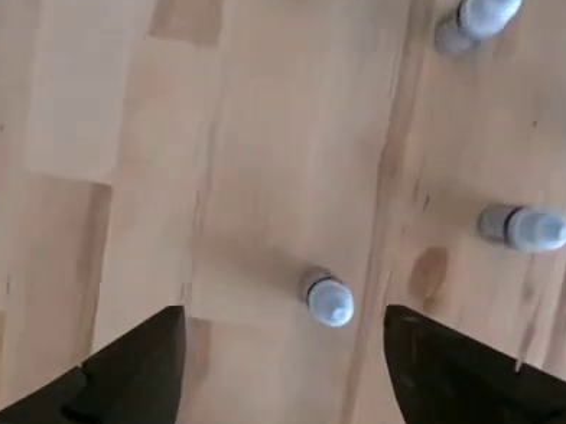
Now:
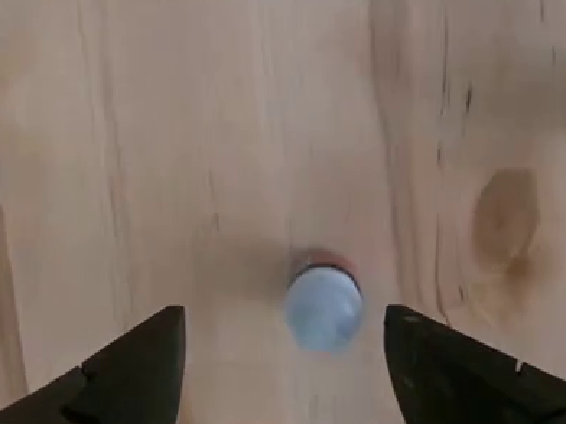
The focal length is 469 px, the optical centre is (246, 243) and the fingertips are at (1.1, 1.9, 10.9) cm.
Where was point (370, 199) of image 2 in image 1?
[359, 245]
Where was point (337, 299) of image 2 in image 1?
[344, 301]
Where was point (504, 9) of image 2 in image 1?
[456, 158]
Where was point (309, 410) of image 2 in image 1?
[292, 365]
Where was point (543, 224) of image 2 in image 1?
[446, 281]
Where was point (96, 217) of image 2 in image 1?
[182, 214]
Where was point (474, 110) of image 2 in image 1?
[428, 209]
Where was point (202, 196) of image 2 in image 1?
[258, 219]
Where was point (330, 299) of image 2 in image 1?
[341, 301]
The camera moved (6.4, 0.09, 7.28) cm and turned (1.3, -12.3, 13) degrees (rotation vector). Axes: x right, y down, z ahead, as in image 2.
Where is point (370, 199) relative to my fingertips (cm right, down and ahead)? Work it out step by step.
Same point in image 1: (359, 245)
Lens distortion: small
Without the rotation = (359, 245) rotated by (-1.3, 12.3, -13) degrees = (471, 217)
Shift in x = 471 - 370 = 101 px
Pixels from centre = 471 - 246 = 225 px
Depth = (focal length · move right - pixels from centre · move ahead) / shift = (469 · 6.4 - 225 · 7.28) / 101 = (3001.6 - 1638) / 101 = 1363.6 / 101 = 13.5 cm
Right of the camera = (x - centre x) · depth / focal length = (370 - 246) · 13.5 / 469 = 3.6 cm
Down from the camera = (y - centre y) · depth / focal length = (199 - 243) · 13.5 / 469 = -1.3 cm
Offset = (right, down, depth) - fingertips = (3.6, -1.3, 13.5) - (1.1, 1.9, 10.9) = (2.5, -3.2, 2.6) cm
Between the fingers? no
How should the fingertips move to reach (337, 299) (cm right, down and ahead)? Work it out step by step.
Same point in image 1: (344, 301)
Lens distortion: small
Without the rotation = (344, 301) rotated by (-1.3, 12.3, -13) degrees = (468, 279)
Shift in x = 468 - 337 = 131 px
Pixels from centre = 468 - 246 = 222 px
Depth = (focal length · move right - pixels from centre · move ahead) / shift = (469 · 6.4 - 222 · 7.28) / 131 = (3001.6 - 1616.16) / 131 = 1385.44 / 131 = 10.6 cm
Right of the camera = (x - centre x) · depth / focal length = (337 - 246) · 10.6 / 469 = 2.1 cm
Down from the camera = (y - centre y) · depth / focal length = (299 - 243) · 10.6 / 469 = 1.3 cm
Offset = (right, down, depth) - fingertips = (2.1, 1.3, 10.6) - (1.1, 1.9, 10.9) = (1.0, -0.6, -0.3) cm
Between the fingers? yes
